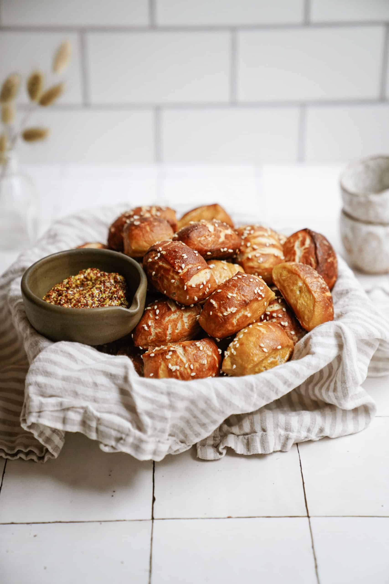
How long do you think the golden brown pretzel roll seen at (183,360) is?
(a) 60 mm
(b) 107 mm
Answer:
a
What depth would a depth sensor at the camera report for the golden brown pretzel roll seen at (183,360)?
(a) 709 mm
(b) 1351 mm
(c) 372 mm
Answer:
a
